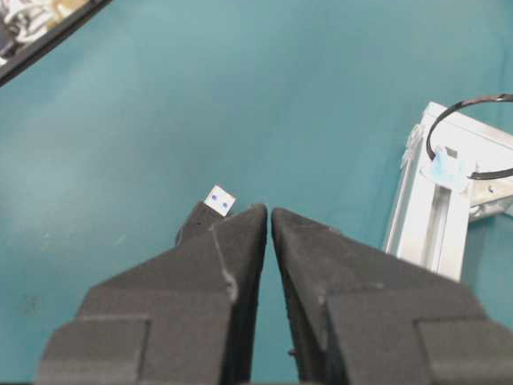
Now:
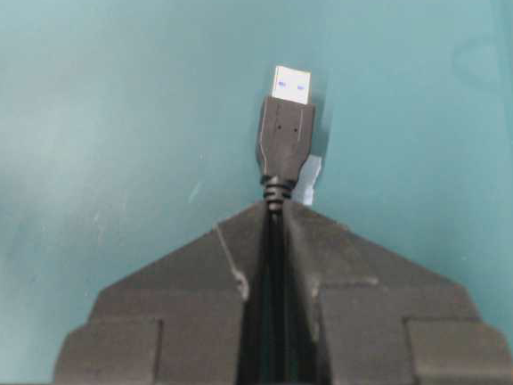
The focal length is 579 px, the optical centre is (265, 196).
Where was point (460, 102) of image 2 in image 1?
hidden
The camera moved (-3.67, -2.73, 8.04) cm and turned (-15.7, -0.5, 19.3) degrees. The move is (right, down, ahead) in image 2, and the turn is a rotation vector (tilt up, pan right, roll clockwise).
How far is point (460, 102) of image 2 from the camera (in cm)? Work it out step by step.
Same point in image 1: hidden, so can't triangulate
Depth ≈ 18.5 cm
